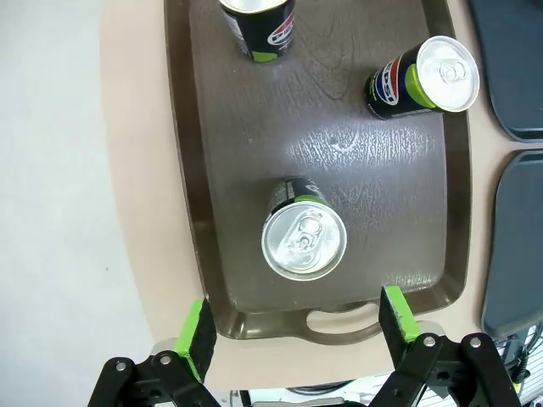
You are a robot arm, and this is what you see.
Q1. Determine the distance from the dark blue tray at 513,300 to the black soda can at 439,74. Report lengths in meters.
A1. 0.364

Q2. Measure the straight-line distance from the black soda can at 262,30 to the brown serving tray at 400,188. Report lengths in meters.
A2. 0.205

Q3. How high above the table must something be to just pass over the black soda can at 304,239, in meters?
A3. 0.124

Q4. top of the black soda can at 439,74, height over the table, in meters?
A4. 0.118

